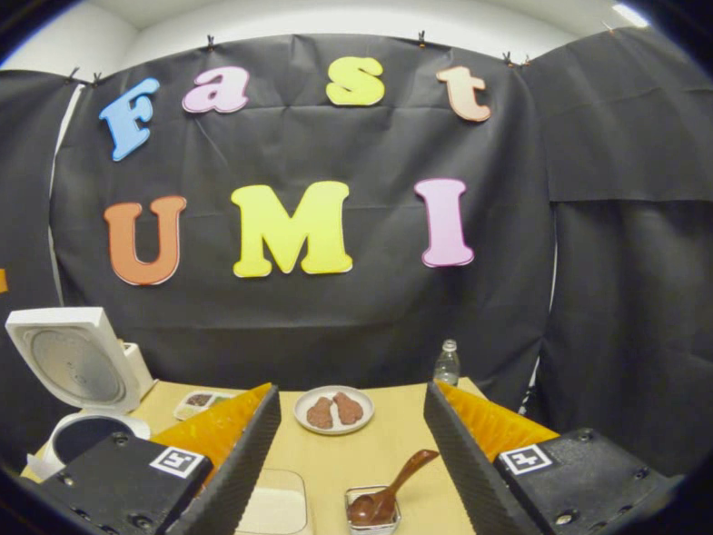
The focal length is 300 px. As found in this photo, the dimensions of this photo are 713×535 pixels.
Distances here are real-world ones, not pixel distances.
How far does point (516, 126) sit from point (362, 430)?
4.147 ft

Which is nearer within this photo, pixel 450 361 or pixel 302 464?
pixel 302 464

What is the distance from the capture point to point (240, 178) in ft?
2.666

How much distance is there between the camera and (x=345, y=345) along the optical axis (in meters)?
0.870

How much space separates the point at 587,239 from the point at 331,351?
0.951 m

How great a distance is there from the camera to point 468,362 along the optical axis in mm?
922

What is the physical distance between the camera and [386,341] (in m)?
0.884

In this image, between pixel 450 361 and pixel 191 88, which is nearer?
pixel 450 361

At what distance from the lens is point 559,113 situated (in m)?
0.770

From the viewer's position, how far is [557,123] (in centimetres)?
79.6

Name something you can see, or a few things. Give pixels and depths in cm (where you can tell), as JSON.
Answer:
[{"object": "plate", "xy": [333, 411], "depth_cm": 66.0}, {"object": "table", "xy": [329, 470], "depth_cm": 45.0}, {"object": "flat pale container", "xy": [278, 507]}, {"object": "open cooker", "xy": [78, 397]}, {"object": "bottle", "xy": [447, 362], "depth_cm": 60.5}, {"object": "small square holder", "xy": [375, 530]}]

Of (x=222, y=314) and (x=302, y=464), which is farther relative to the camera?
(x=222, y=314)

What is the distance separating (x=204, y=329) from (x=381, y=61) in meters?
1.259

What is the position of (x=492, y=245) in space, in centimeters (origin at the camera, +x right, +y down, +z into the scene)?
(45.9, -8.5, 90.7)

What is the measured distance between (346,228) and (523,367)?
2.954 ft

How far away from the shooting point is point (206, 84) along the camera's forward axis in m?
0.744

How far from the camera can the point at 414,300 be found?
2.906ft

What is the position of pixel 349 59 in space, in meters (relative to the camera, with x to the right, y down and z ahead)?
(-0.019, -0.894, 0.835)
